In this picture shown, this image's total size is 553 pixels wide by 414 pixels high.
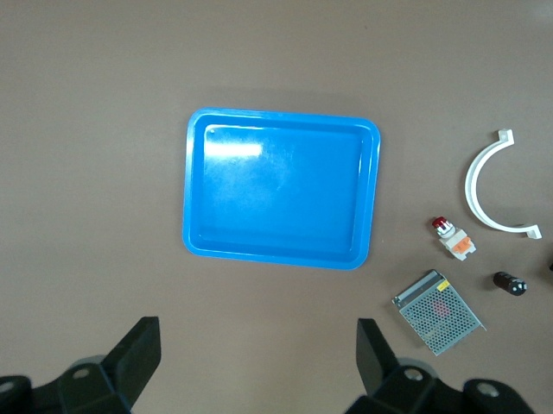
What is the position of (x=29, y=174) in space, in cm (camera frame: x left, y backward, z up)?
(47.7, -63.5, 6.9)

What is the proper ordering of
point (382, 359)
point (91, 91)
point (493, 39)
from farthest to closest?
point (91, 91)
point (493, 39)
point (382, 359)

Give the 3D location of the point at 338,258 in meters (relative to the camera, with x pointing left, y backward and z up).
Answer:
(-0.106, -0.602, -0.086)

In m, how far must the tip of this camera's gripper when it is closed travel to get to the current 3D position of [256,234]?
0.460

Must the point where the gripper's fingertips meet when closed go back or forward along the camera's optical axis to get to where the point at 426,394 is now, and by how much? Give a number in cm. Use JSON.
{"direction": "back", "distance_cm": 6.9}

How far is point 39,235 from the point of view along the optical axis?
2.125 feet

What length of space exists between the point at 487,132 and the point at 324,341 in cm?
48.1

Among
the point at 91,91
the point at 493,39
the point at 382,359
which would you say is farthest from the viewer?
the point at 91,91

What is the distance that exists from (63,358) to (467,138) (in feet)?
2.899

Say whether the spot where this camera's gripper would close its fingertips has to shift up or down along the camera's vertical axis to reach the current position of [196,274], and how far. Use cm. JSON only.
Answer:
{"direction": "down", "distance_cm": 6.0}

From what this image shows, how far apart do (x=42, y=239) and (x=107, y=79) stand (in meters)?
0.333

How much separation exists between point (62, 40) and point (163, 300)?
0.516 metres

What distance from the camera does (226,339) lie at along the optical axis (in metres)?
0.650

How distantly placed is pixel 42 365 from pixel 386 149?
0.801 metres

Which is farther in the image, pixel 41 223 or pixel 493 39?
pixel 41 223

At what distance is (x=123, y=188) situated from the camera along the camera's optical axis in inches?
24.71

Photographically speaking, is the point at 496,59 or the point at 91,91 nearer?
the point at 496,59

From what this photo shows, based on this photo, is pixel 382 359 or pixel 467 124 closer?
pixel 382 359

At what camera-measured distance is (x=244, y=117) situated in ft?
1.891

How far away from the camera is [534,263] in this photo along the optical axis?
60.2cm

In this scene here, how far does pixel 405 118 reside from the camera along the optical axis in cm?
58.5

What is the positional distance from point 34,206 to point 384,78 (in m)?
0.695

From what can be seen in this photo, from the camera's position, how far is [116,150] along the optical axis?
620 millimetres

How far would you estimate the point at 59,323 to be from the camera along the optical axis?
2.185 feet

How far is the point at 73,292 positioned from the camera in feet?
2.155

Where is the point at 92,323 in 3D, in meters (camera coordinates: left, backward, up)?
(0.373, -0.662, -0.224)

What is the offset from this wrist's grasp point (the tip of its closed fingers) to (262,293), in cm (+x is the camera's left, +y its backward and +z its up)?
(2.2, -47.1, -9.5)
